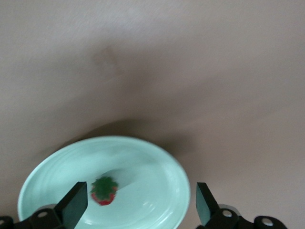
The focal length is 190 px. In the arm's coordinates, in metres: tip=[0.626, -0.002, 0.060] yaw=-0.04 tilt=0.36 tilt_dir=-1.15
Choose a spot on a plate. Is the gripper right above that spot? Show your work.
Plate: pixel (148, 186)
Going straight down, the gripper lands at: (136, 150)
Offset right in the image: about 0.011 m
Offset up in the image: about -0.061 m
Image right, in the arm's axes = (cos(yaw), sin(yaw)) = (cos(-0.04), sin(-0.04)) = (0.999, -0.040)
Image up, in the arm's axes = (-sin(yaw), cos(yaw)) = (0.040, 0.999)
Move = offset right * image right + offset up * image up = 0.011 * (0.999, -0.040) + (-0.061) * (0.040, 0.999) = (0.009, -0.061) m
Goal = tip + move = (0.626, -0.002) + (0.009, -0.061) = (0.635, -0.063) m
Length of the move = sqrt(0.009^2 + (-0.061)^2) = 0.062 m
Lined up (within 0.02 m)? 0.062 >= 0.02, so no
